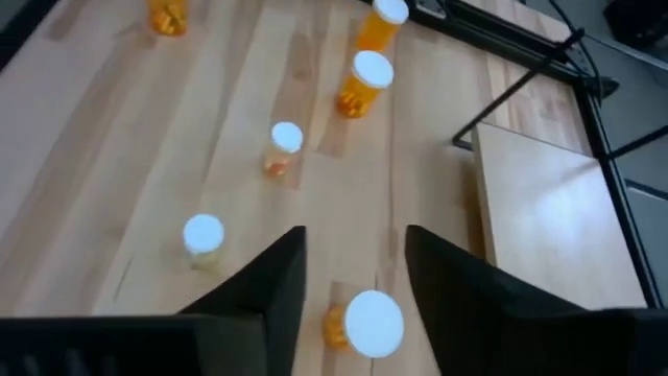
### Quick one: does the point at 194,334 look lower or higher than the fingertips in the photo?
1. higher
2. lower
2.

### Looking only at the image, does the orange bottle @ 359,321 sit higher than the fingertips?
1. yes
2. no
2.

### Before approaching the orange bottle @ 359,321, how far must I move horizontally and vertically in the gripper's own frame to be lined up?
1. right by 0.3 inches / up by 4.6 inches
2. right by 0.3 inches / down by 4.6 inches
2.

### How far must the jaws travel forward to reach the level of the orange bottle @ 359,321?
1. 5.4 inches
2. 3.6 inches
2.

